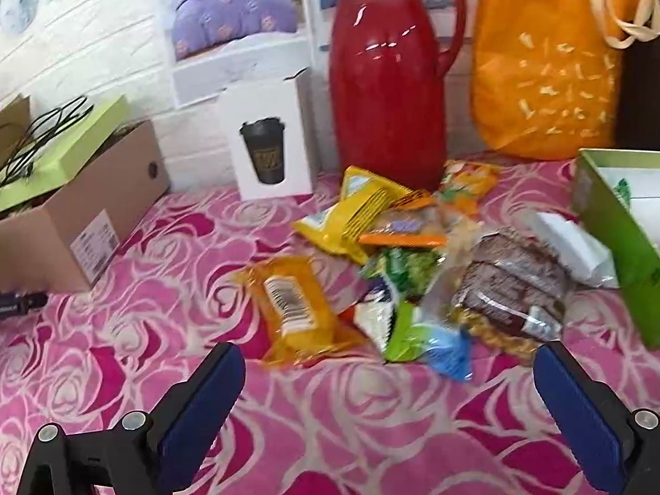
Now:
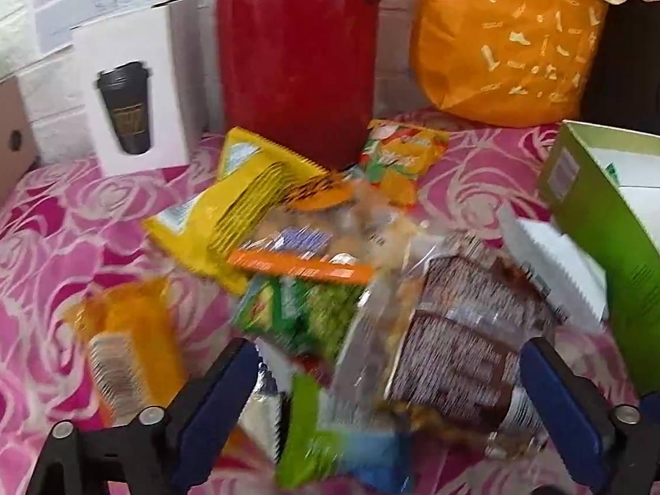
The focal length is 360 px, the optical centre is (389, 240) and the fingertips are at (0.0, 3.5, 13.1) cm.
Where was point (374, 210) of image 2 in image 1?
[448, 214]
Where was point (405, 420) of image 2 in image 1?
[466, 325]
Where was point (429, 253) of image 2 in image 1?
[481, 235]
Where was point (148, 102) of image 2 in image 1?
[283, 146]
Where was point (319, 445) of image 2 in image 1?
[413, 335]
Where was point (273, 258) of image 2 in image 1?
[386, 236]
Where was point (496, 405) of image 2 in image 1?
[520, 314]
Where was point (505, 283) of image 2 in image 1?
[529, 250]
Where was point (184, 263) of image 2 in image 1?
[323, 249]
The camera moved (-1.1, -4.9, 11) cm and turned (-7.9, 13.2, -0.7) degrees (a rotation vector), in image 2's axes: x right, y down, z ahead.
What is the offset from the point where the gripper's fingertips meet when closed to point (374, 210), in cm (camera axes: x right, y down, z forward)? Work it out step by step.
Match in image 1: (448, 214)
Lens distortion: small
Corrected for the turn = (448, 214) rotated by (7.9, -13.2, 0.7) degrees = (365, 164)
Disparity in y = 164 - 210 = -46 px
Pixels from centre = 164 - 240 = -76 px
Depth = (focal length * move down - pixels from centre * move ahead) / disparity = (360 * (-4.9) - (-76) * 11) / (-46) = (-1764 - (-836)) / (-46) = -928 / (-46) = 20.2 cm
Right of the camera = (x - centre x) * depth / focal length = (374 - 389) * 20.2 / 360 = -0.8 cm
Down from the camera = (y - centre y) * depth / focal length = (210 - 240) * 20.2 / 360 = -1.7 cm
From the fingertips = (right, down, depth) - fingertips = (-0.8, -1.7, 20.2) - (0.0, 3.5, 13.1) = (-0.8, -5.2, 7.1) cm
Would closing now pinch that exact spot? no
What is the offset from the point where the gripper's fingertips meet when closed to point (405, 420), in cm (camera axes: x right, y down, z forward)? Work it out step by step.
Match in image 1: (466, 325)
Lens distortion: too large to triangulate
Depth ≈ 13.5 cm
Right of the camera ≈ 0.6 cm
Down from the camera ≈ 7.4 cm
From the fingertips = (right, down, depth) - fingertips = (0.6, 7.4, 13.5) - (0.0, 3.5, 13.1) = (0.6, 3.9, 0.4) cm
Would closing now pinch that exact spot? no
